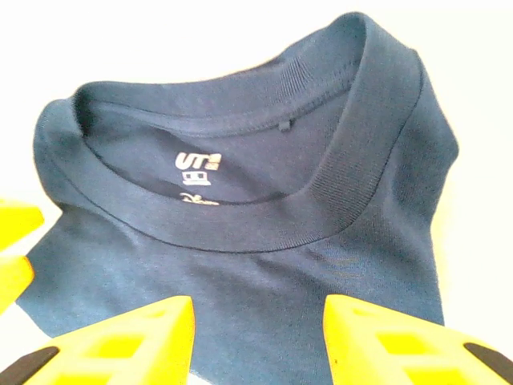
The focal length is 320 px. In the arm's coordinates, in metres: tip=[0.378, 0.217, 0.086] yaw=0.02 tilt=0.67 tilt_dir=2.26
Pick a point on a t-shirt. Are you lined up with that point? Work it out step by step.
T-shirt: at (275, 186)
Where the gripper would land if lowered straight down: (313, 275)
Gap right in the image ≈ -0.020 m
Gap up in the image ≈ 0.042 m
Image right, in the arm's axes = (cos(yaw), sin(yaw)) = (cos(0.02), sin(0.02)) = (1.000, 0.020)
Image up, in the arm's axes = (-sin(yaw), cos(yaw)) = (-0.020, 1.000)
Move = gap right × image right + gap up × image up = -0.020 × (1.000, 0.020) + 0.042 × (-0.020, 1.000) = (-0.021, 0.042) m
Target = tip + move = (0.378, 0.217) + (-0.021, 0.042) = (0.357, 0.259) m
Distance to move = √((-0.021)² + 0.042²) = 0.047 m
Lined up (within 0.02 m)? 0.047 ≥ 0.02, so no
